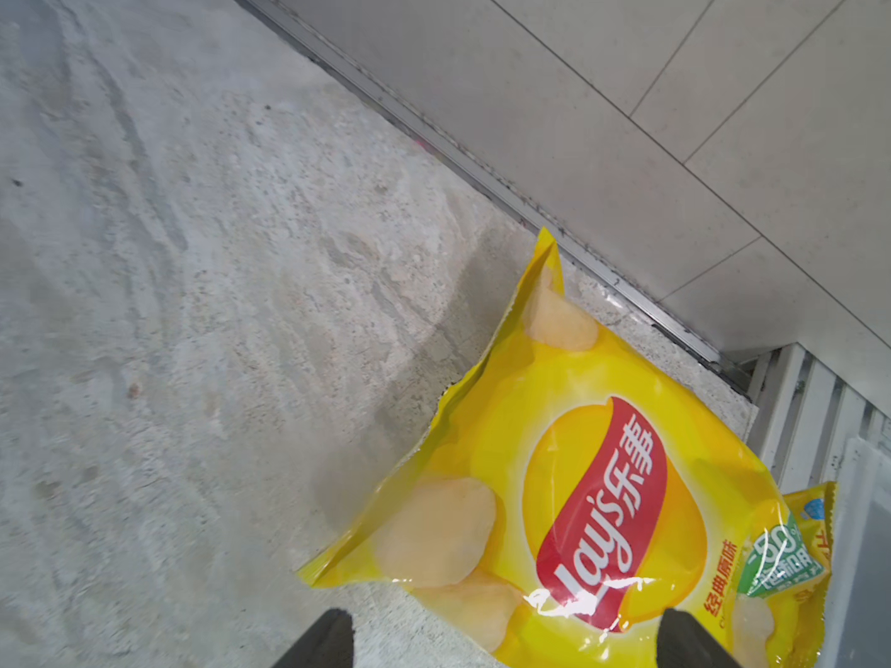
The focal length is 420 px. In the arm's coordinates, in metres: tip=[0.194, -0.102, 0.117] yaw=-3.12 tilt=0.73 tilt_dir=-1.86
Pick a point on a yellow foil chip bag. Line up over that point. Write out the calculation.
Yellow foil chip bag: pixel (575, 507)
Where the gripper would land: (468, 582)
Gap right in the image ≈ 0.037 m
Gap up in the image ≈ 0.022 m
Image right, in the arm's axes = (cos(yaw), sin(yaw)) = (cos(-3.12), sin(-3.12)) = (-1.000, -0.022)
Image up, in the arm's axes = (-sin(yaw), cos(yaw)) = (0.022, -1.000)
Move = gap right * image right + gap up * image up = 0.037 * (-1.000, -0.022) + 0.022 * (0.022, -1.000) = (-0.037, -0.023) m
Target = tip + move = (0.194, -0.102) + (-0.037, -0.023) = (0.157, -0.125) m
Length of the move = sqrt((-0.037)^2 + (-0.023)^2) = 0.044 m
Lined up before moving (within 0.02 m)? 0.044 >= 0.02, so no
